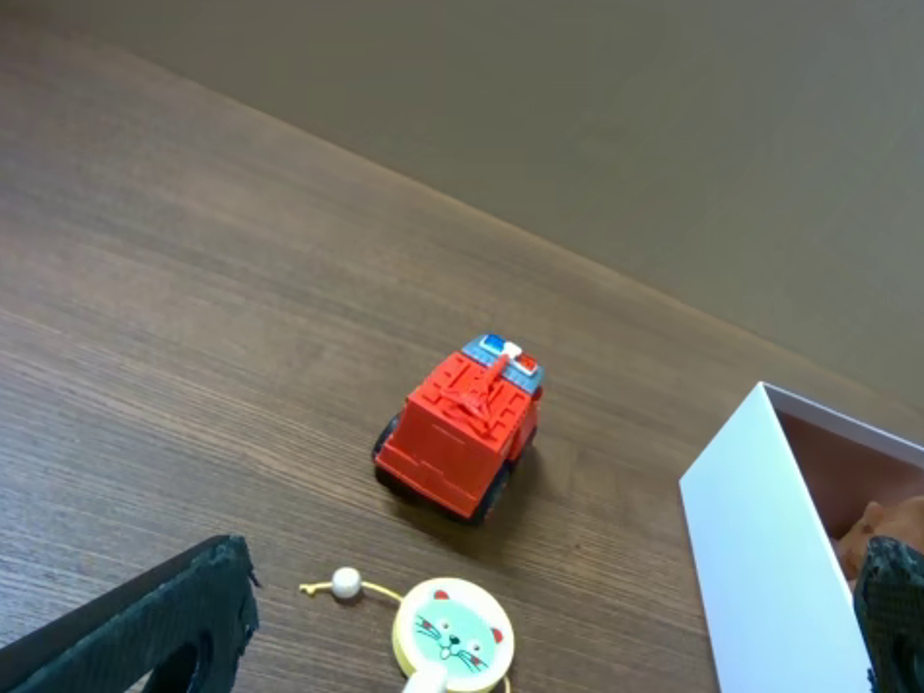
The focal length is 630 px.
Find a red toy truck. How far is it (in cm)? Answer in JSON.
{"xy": [454, 440], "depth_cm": 27.0}
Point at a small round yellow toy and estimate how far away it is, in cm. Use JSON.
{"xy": [454, 641], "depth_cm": 25.2}
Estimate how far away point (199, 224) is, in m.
0.403
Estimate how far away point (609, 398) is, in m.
0.454
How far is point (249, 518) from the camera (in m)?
0.264
